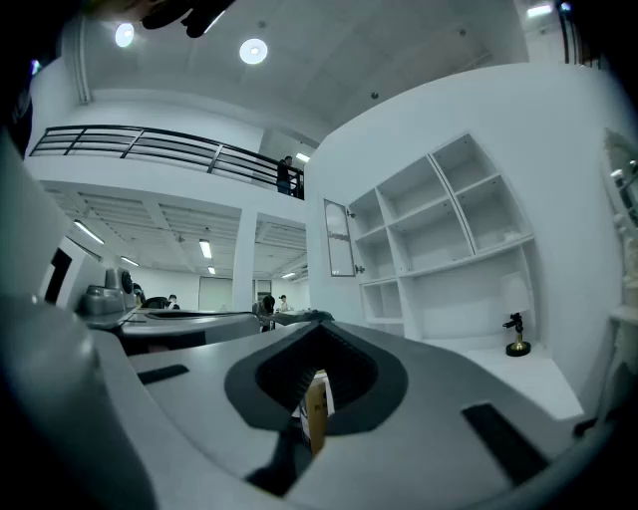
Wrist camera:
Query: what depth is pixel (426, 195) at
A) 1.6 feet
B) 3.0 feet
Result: B
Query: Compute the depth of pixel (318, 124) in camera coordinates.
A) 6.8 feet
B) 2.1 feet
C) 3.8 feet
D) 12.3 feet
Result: D
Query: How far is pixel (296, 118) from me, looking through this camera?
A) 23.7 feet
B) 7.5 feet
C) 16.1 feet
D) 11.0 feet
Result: D
